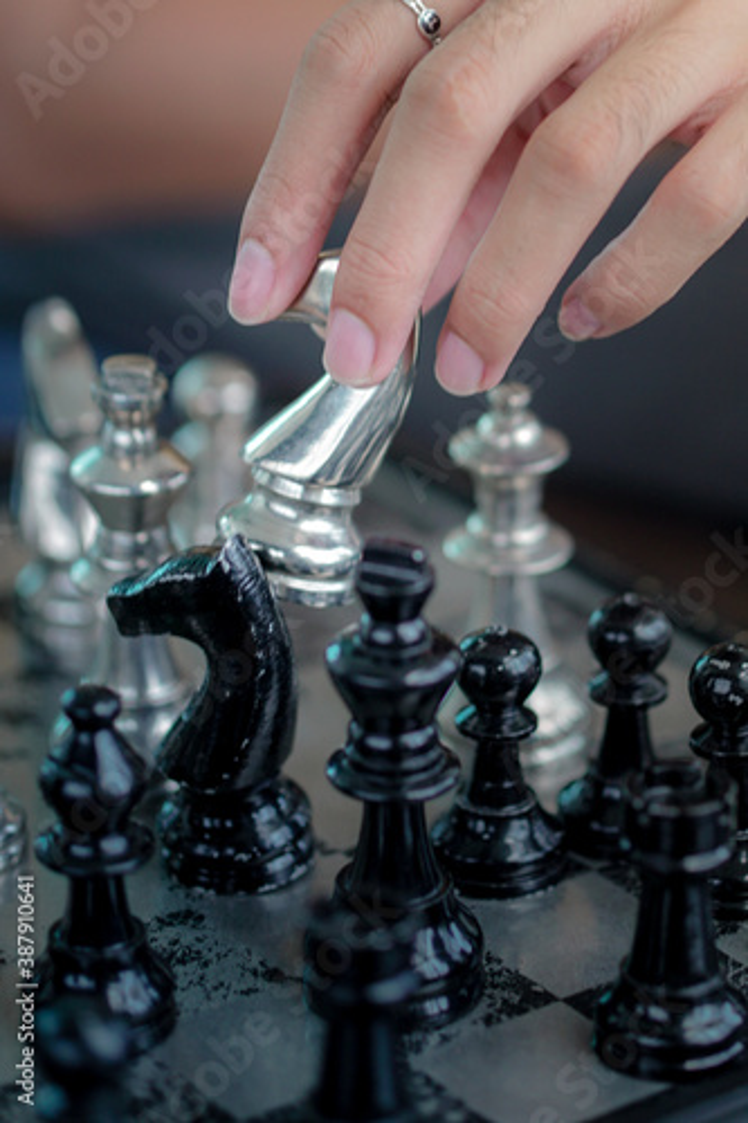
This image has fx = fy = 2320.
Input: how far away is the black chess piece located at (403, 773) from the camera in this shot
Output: 37.0 cm
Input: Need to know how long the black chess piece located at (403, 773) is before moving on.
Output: 7.8 cm
